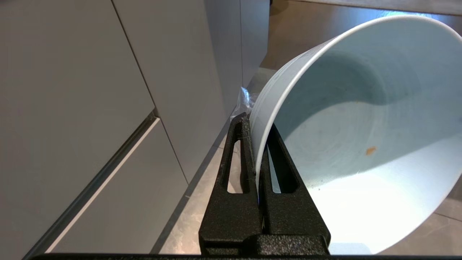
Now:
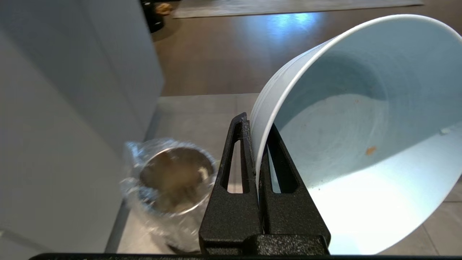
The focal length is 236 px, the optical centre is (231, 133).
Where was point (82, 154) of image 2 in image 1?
[207, 86]
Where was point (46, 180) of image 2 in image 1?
[187, 95]
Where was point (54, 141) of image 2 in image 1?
[198, 67]
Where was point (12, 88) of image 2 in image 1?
[192, 17]
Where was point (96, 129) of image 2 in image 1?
[219, 71]
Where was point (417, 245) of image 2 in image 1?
out of view
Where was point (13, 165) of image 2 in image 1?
[178, 74]
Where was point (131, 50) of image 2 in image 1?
[255, 15]
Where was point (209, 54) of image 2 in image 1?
[311, 38]
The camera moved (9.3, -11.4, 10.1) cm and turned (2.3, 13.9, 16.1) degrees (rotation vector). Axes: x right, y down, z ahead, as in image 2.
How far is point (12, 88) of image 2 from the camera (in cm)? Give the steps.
Match in image 1: (192, 17)
Lens distortion: small
With the camera's turn undone = (192, 17) rotated by (-2.3, -13.9, -16.1) degrees = (99, 43)
Shift in x = 99 − 12 = 87 px
Pixels from centre = 99 − 231 = -132 px
Depth = (focal length × move right − pixels from centre × move ahead) ÷ shift = (236 × 9.3 − (-132) × 10.1) ÷ 87 = (2194.8 − (-1333.2)) ÷ 87 = 3528 ÷ 87 = 40.6 cm
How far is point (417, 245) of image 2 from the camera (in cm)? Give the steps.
Match in image 1: out of view, so can't triangulate
Depth ≈ 70.2 cm
